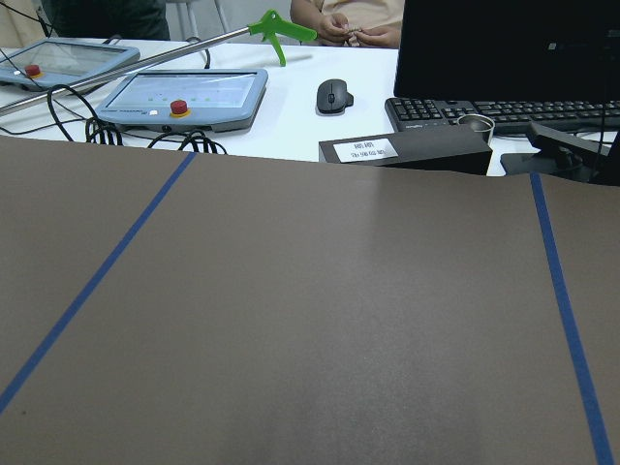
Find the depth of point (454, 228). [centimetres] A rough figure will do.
about 44 cm
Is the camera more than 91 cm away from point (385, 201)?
no
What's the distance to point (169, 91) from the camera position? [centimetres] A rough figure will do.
about 87 cm
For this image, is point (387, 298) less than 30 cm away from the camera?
no
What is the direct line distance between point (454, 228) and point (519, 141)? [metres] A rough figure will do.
about 0.40 m
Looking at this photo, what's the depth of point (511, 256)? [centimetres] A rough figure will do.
about 41 cm
